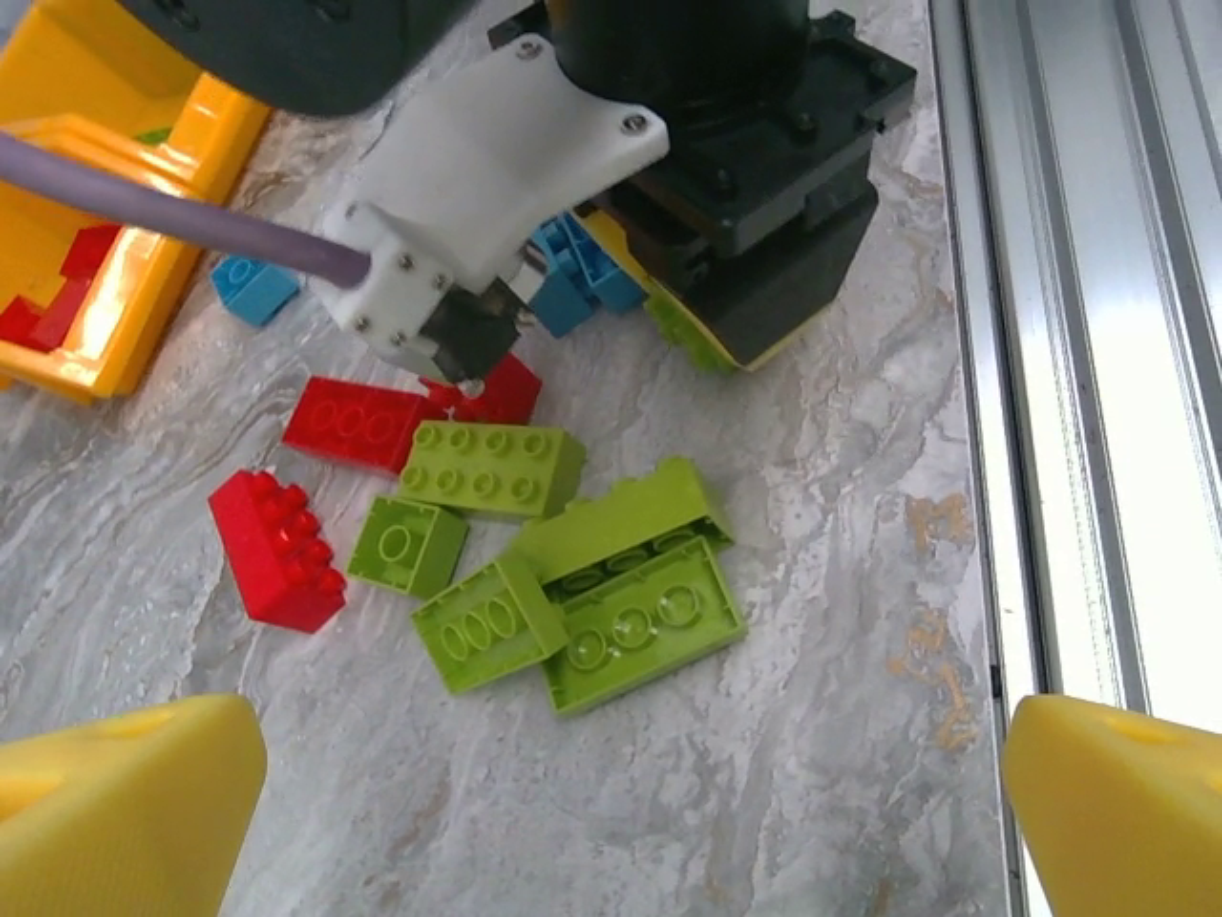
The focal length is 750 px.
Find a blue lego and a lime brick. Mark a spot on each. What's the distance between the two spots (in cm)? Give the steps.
Blue lego: pixel (252, 287), depth ≈ 35.9 cm
Lime brick: pixel (489, 469), depth ≈ 26.4 cm
Difference across the image ≈ 15.7 cm
Depth difference = 35.9 - 26.4 = 9.5 cm
Straight-line distance = √(difference across the image² + depth difference²) = √(15.7² + 9.5²) = 18.4 cm
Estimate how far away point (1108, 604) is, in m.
0.193
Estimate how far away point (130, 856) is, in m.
0.071
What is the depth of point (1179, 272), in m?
0.217
